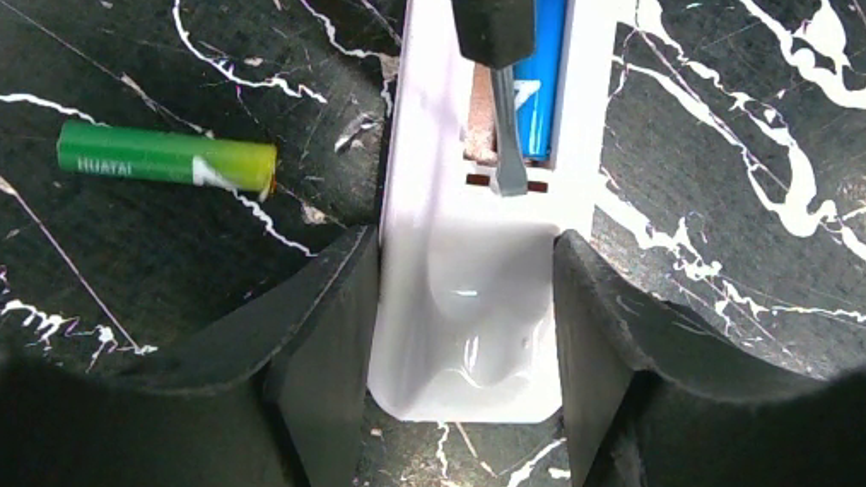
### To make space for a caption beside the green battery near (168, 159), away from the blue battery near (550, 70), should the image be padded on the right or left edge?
Left

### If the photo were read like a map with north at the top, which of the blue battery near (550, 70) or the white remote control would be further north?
The blue battery

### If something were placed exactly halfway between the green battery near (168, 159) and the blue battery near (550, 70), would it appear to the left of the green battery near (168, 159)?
No

